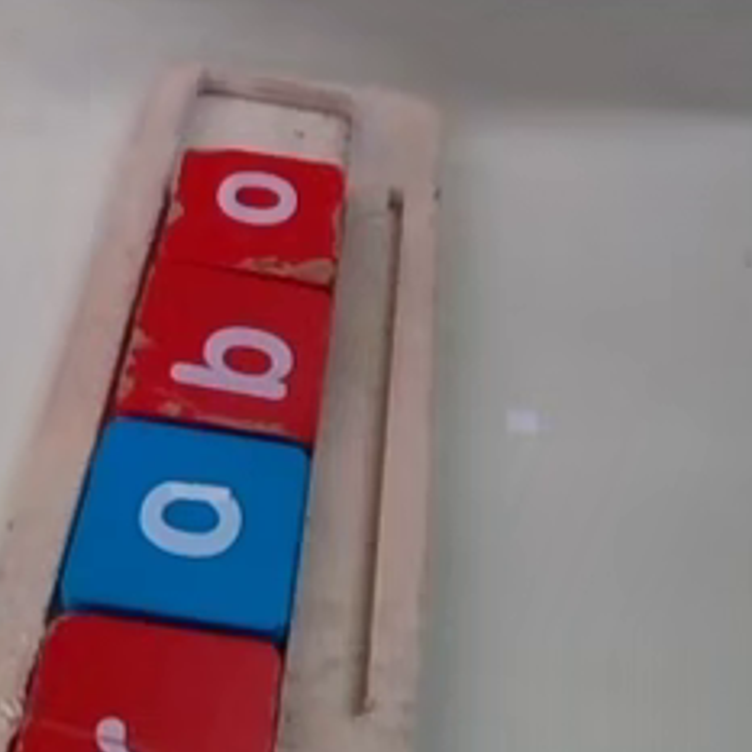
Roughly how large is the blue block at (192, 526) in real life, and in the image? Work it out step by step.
Actual size ≈ 3.2 cm
Endpoints: (80, 512), (300, 541)
Size in the image = √((300 − 80)² + (541 − 512)²) = 222 px
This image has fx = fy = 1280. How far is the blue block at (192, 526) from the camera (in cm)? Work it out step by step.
Depth = focal length × actual size / size in the image = 1280 × 3.2 / 222 = 18.5 cm
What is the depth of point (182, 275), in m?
0.216
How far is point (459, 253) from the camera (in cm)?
24.5
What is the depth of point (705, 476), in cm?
21.4
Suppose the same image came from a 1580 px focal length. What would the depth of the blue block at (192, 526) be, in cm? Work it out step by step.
Depth = focal length × actual size / size in the image = 1580 × 3.2 / 222 = 22.8 cm
